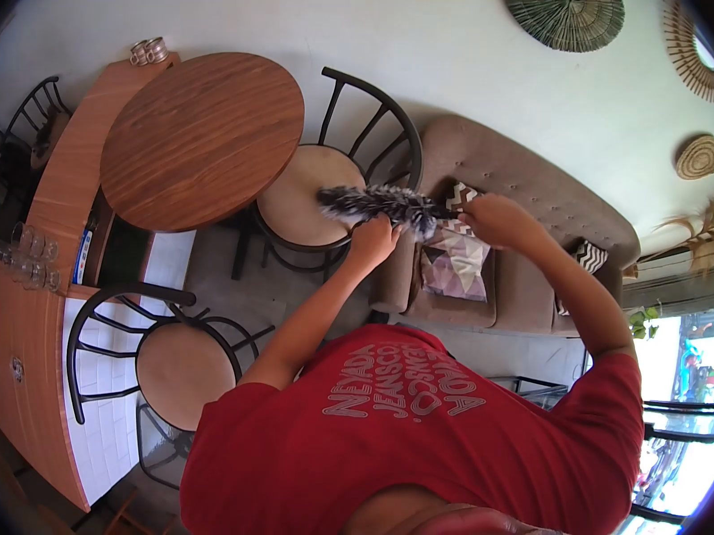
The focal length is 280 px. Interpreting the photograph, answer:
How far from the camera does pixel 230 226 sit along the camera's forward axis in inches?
54.97

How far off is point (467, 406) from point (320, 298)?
30.8 centimetres

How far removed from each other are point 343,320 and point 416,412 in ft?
4.576

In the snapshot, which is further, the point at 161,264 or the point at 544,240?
the point at 161,264

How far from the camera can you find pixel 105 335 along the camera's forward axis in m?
0.636

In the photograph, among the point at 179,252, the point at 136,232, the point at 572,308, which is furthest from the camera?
the point at 179,252

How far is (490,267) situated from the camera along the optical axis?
50.75 inches

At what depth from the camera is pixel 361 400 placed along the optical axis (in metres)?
0.260

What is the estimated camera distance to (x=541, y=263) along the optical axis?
0.314m

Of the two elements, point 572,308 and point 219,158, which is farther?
point 219,158

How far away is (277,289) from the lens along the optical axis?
4.732ft

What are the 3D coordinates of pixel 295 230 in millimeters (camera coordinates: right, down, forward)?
(-187, -111, 814)

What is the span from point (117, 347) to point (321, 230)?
0.914 m

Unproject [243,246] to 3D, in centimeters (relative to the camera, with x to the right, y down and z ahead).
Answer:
(-62.1, -11.3, 141.7)

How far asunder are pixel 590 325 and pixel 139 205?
2.922 feet

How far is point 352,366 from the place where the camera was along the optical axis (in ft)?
1.222

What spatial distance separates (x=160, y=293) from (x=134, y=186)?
273 mm

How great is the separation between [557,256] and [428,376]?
0.238m

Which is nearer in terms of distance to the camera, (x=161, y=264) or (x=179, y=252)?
(x=161, y=264)

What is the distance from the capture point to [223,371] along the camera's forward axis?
690 millimetres

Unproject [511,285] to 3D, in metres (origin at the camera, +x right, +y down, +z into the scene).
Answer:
(0.818, 0.095, 1.288)

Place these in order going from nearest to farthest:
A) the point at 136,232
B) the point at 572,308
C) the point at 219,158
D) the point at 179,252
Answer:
the point at 572,308
the point at 219,158
the point at 136,232
the point at 179,252

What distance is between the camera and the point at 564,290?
30.4 cm
